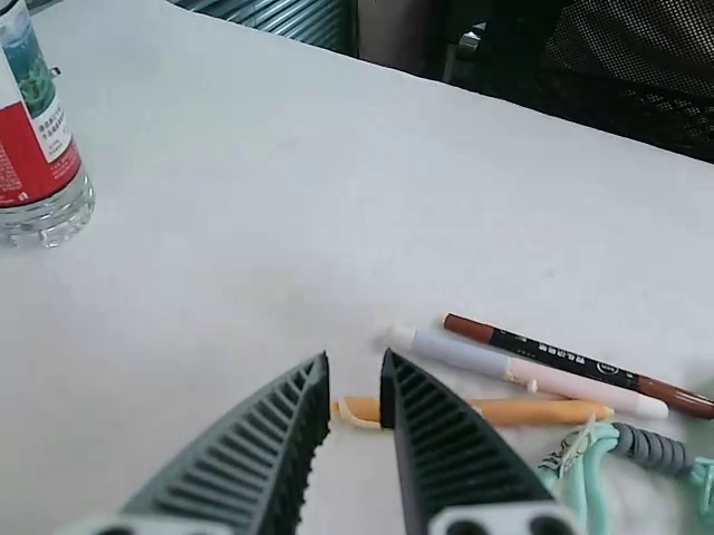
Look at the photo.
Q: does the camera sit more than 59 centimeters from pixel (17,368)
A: no
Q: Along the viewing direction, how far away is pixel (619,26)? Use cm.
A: Around 54.0 centimeters.
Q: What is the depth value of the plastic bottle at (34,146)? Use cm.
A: Maybe 24.4 centimeters.
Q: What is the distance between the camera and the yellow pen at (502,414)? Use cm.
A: Estimated at 23.7 centimeters.
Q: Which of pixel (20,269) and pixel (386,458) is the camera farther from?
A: pixel (20,269)
